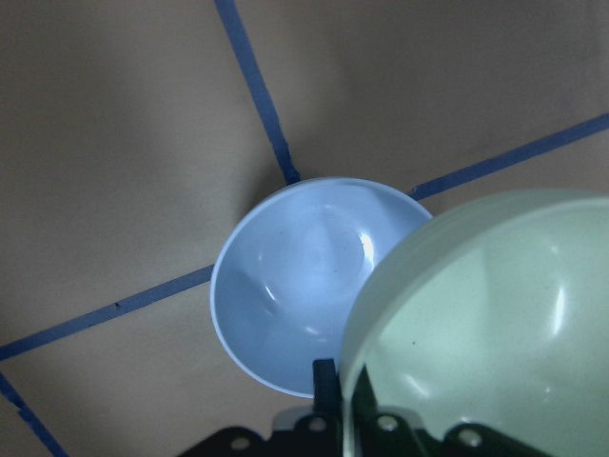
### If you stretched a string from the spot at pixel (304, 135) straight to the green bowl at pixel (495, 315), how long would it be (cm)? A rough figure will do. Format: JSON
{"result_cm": 14}

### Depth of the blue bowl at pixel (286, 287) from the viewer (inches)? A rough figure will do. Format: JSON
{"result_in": 11}

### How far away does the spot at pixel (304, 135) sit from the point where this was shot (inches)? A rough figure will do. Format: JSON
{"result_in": 10}

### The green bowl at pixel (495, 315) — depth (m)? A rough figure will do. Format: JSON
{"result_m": 0.19}

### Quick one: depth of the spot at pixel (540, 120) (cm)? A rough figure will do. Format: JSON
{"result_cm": 27}

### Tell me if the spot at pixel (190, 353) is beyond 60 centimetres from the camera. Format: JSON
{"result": false}

